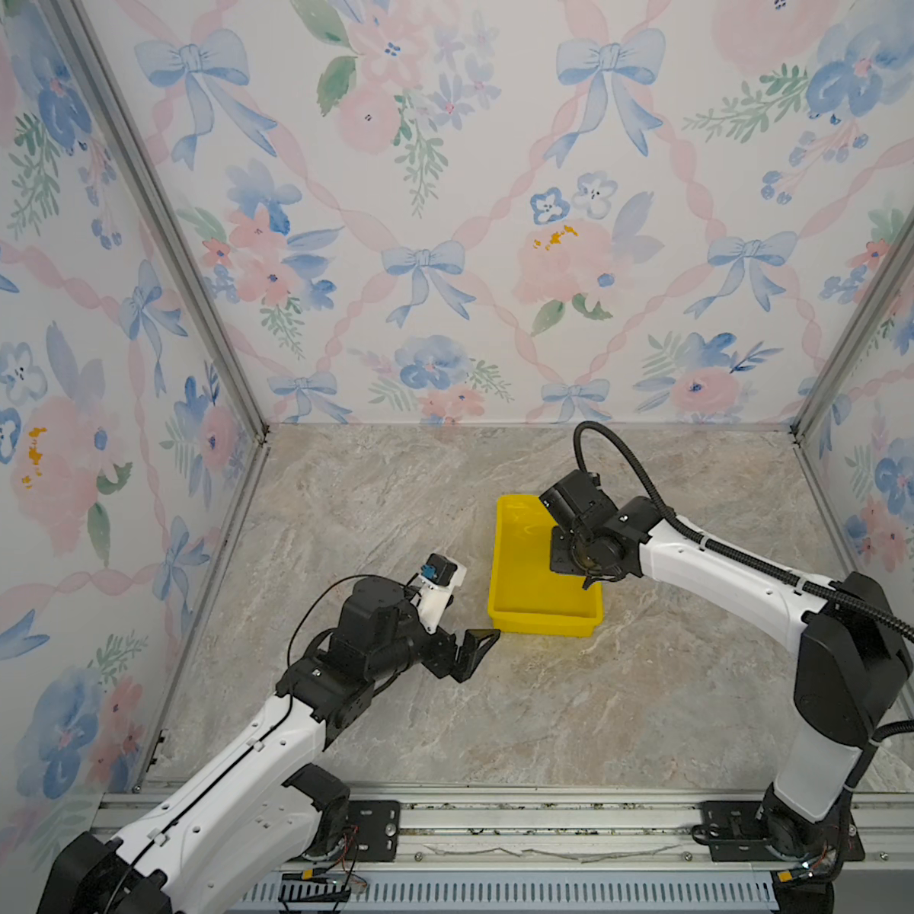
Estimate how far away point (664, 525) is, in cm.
60.9
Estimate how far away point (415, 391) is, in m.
1.192
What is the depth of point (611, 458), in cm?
117.7
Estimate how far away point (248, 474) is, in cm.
120.7
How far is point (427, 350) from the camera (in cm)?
111.3
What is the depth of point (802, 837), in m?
0.658
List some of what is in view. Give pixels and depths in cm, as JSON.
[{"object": "aluminium base rail frame", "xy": [709, 843], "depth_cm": 74.4}]
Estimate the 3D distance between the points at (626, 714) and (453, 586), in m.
0.364
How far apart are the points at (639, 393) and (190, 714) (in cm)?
99.3
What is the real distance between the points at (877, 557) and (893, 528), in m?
0.072
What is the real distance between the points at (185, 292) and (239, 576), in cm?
49.8
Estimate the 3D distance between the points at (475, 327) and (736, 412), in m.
0.600
